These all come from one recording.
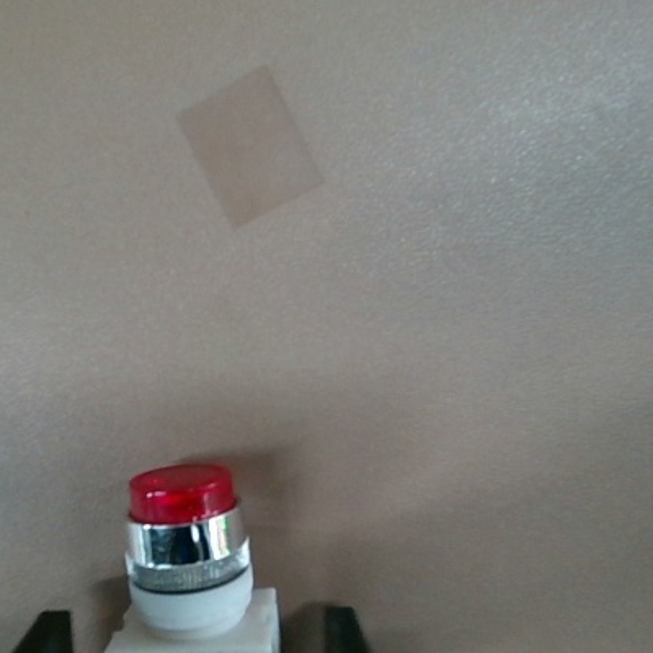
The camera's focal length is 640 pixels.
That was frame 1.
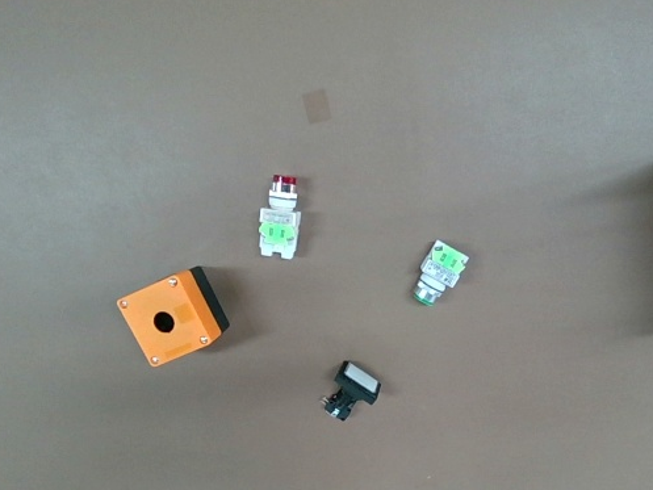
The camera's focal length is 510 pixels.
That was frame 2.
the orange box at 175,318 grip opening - 0.085 metres.
